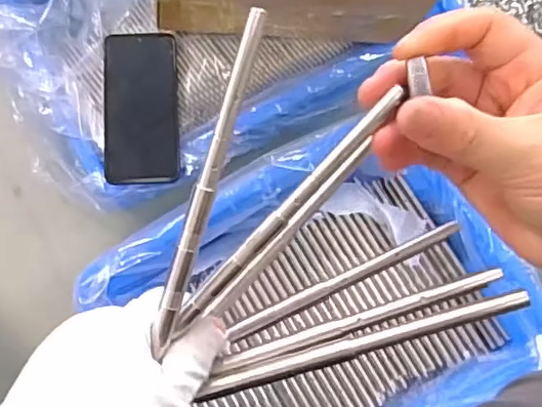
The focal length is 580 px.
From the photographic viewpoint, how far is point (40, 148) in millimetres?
677

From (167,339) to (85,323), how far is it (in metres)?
0.040

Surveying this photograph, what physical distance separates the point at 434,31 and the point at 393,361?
0.498 meters

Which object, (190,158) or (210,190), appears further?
(190,158)

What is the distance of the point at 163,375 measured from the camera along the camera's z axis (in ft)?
0.796

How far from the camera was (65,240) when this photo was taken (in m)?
0.688

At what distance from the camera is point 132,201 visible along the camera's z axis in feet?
2.027

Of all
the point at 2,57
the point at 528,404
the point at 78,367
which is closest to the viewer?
the point at 78,367

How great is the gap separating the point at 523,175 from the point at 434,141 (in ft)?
0.112

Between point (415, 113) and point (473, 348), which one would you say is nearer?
point (415, 113)

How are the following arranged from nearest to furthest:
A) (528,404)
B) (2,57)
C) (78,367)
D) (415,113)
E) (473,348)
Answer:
(415,113), (78,367), (528,404), (2,57), (473,348)

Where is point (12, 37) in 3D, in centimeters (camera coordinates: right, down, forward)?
(-27.5, -17.7, 59.0)

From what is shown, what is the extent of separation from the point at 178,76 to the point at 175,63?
0.015 meters

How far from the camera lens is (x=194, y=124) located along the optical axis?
623 millimetres

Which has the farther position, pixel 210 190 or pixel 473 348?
pixel 473 348

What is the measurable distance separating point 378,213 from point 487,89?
1.410 feet

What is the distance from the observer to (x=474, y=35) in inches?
9.42

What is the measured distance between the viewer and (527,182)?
22.9 centimetres

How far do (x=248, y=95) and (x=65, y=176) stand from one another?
0.237 meters

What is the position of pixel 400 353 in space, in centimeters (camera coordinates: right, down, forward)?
(14.0, 16.4, 66.9)

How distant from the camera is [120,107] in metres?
0.598

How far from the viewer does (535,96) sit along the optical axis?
0.784 feet

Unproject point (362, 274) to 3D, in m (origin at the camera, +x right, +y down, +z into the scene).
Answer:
(0.043, 0.034, 0.290)
